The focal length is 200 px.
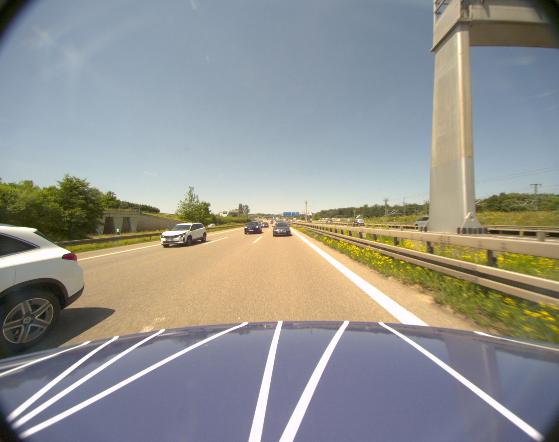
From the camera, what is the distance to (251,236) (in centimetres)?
2159

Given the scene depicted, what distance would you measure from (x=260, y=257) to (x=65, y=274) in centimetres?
671

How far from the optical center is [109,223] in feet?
163

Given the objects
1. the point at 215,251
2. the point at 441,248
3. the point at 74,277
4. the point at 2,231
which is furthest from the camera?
the point at 2,231

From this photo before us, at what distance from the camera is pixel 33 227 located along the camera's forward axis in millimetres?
18639

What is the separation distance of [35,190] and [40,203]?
4071 millimetres

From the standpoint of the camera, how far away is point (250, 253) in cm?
1060

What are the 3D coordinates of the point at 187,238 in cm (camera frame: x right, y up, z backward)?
(-646, -108, -1358)

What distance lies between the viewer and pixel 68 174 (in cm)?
2194

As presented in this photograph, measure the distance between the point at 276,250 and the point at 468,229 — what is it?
26.3 ft

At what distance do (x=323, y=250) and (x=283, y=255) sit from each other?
8.08ft

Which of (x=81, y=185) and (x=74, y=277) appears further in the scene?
(x=81, y=185)

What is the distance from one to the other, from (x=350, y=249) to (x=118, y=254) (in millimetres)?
12895

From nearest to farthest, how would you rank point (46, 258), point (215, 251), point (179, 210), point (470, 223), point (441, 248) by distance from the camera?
point (46, 258), point (441, 248), point (470, 223), point (215, 251), point (179, 210)

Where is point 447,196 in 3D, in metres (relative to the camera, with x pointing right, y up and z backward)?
(4.67, 0.73, -5.50)

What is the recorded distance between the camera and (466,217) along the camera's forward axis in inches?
197

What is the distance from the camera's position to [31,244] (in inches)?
111

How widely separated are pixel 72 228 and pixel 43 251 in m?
24.9

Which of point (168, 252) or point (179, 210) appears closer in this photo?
point (168, 252)

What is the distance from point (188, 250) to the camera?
1207 centimetres

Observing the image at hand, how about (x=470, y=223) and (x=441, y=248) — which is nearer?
(x=441, y=248)

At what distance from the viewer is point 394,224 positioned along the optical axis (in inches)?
2056

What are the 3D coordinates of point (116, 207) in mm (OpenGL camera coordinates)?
(-35808, 3473, -42886)
